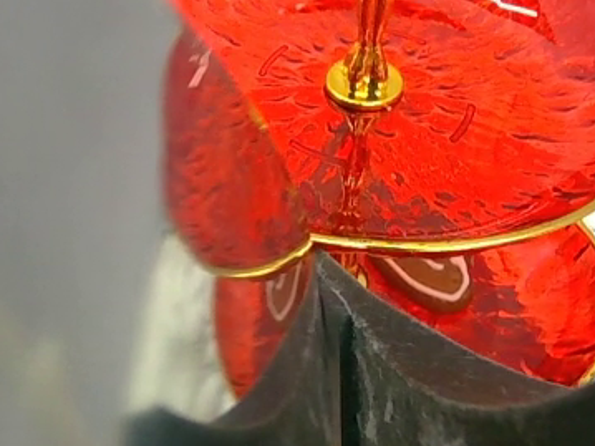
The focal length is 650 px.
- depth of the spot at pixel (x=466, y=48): 21.6cm
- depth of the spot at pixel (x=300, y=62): 21.2cm
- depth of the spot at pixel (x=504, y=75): 20.7cm
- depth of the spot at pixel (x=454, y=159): 18.2cm
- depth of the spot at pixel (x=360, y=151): 18.6cm
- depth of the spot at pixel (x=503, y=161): 18.1cm
